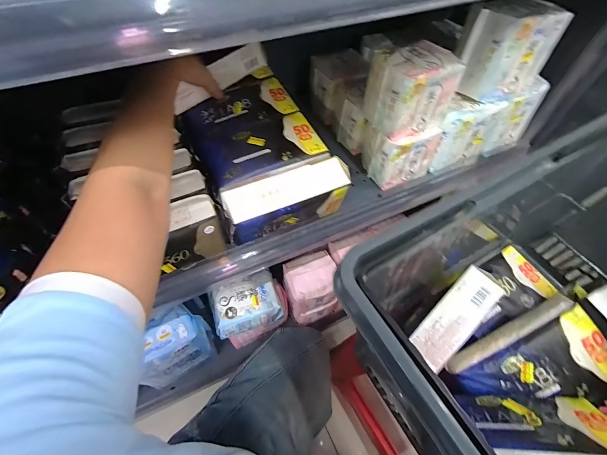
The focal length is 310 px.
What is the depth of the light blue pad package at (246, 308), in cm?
61.5
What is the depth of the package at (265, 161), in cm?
47.3
